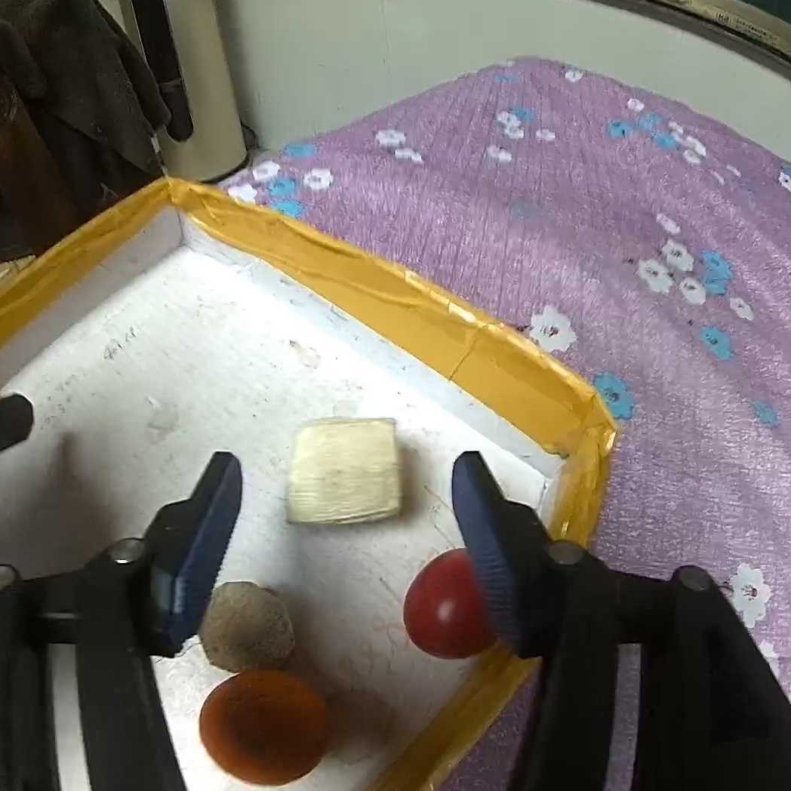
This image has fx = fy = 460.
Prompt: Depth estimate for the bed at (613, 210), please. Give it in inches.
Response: I'd say 10.0in.

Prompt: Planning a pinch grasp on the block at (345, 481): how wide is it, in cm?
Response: Probably around 3.5cm.

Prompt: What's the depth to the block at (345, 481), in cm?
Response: Somewhere near 13.6cm.

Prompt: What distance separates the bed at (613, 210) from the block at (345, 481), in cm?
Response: 24.4cm

